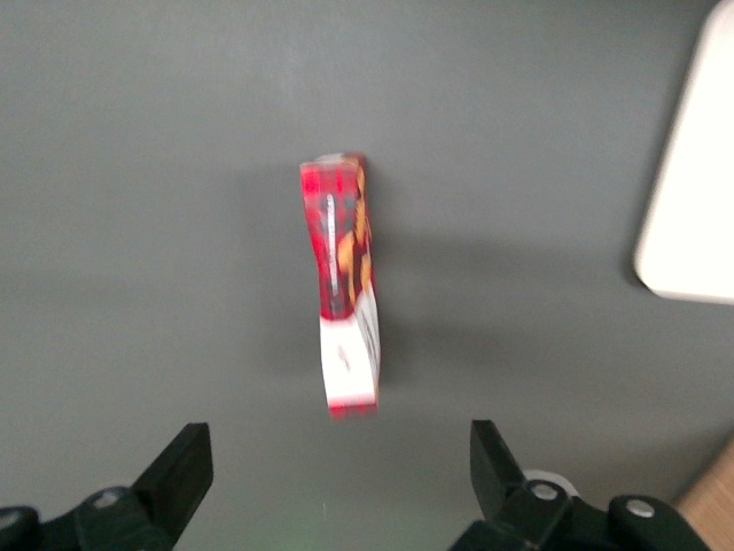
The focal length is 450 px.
From where the picture was taken, the red cookie box @ [342, 287] is about 36.4 cm away.
The range from the camera to the tray @ [694, 183] is 41.3 cm.
The point at [662, 247] appears at a camera distance of 43.3 cm.
A straight line from the red cookie box @ [342, 287] to the tray @ [694, 183] would be 34.3 cm long.
